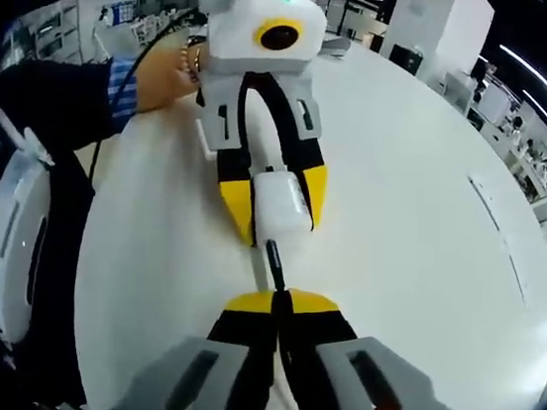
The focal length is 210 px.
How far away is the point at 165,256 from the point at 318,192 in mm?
126

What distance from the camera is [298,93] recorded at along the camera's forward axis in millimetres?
149

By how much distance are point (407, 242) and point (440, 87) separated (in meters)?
2.889

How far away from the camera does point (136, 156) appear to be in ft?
0.624

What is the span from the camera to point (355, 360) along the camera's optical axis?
0.050 metres

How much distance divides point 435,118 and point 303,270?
0.605 meters

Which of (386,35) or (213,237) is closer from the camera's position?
(213,237)

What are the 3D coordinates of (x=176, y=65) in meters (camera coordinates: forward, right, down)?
(0.199, -0.124, -0.174)

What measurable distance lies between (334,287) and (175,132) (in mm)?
233

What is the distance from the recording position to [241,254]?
0.486 ft

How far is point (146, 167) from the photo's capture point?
0.600 ft

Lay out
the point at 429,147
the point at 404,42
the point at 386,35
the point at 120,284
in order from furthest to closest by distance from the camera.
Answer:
the point at 386,35
the point at 404,42
the point at 429,147
the point at 120,284

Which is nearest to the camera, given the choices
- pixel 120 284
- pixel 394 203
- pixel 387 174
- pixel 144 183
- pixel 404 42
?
pixel 120 284

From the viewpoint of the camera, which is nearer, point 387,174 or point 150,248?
point 150,248

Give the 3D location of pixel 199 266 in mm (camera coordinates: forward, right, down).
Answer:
(138, -52, 44)

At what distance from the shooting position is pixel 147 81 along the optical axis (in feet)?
0.658

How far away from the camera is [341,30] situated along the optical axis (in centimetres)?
447.2

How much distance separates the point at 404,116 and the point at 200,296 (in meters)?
0.485

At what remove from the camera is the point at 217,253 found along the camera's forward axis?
0.146 m

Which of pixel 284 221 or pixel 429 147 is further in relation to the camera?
pixel 429 147

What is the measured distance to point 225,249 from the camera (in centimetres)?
14.9

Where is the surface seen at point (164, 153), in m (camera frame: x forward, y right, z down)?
(0.198, -0.117, -0.055)

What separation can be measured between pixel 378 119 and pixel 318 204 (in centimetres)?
26.6
